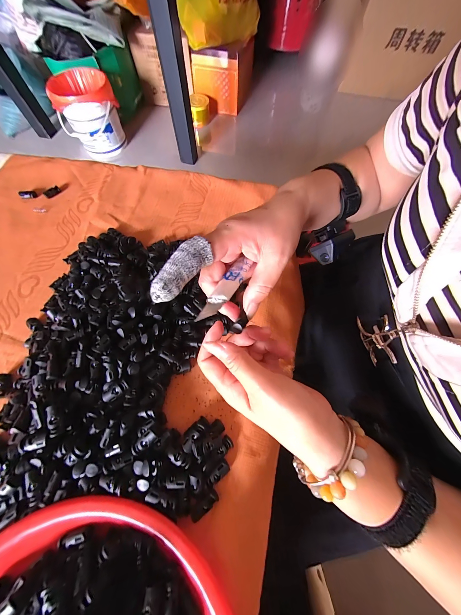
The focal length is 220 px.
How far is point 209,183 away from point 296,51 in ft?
6.786

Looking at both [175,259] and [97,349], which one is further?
[97,349]

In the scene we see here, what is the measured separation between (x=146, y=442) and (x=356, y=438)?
183 mm

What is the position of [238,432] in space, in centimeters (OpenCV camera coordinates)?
(0.8, 13.3, 23.2)

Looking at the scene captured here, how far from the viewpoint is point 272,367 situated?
0.721ft

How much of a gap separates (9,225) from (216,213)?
1.083ft

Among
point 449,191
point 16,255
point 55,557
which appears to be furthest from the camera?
point 16,255

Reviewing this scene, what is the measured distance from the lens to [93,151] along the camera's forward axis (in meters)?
1.141

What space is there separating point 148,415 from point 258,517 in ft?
0.498

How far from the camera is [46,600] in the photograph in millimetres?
158

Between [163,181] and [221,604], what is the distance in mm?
513

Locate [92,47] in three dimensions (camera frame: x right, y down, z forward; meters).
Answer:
(-0.657, -1.234, 1.034)

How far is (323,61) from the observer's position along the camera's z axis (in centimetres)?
163.2

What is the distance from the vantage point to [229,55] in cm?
119.1

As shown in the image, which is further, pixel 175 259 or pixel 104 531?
pixel 104 531

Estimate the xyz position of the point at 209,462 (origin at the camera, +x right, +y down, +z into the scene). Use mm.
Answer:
(-20, 147, 207)

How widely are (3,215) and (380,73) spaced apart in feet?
6.760

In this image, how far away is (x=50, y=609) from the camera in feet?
0.512

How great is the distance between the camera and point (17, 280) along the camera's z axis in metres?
0.312

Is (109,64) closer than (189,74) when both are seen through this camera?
Yes

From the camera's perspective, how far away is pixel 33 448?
199 mm

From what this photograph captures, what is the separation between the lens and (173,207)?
0.363m

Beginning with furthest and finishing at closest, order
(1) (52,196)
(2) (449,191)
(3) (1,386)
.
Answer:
(1) (52,196), (3) (1,386), (2) (449,191)
